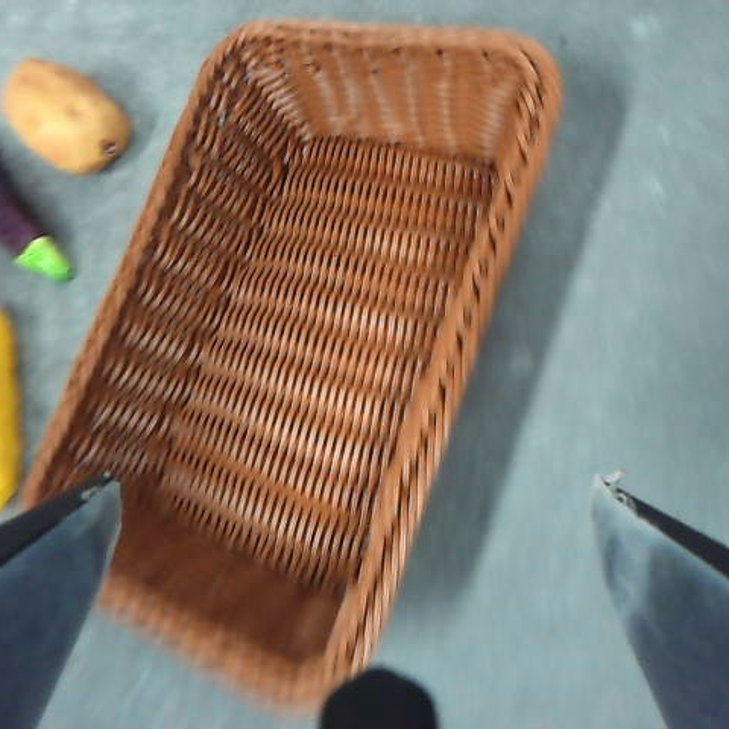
Question: How wide is the potato where the fingers would close on it? Answer in mm.
Answer: 57

Question: wondering how long the potato is
Answer in mm.
Answer: 82

Question: Which one is deeper in the image, the brown wicker basket or the potato?
Answer: potato

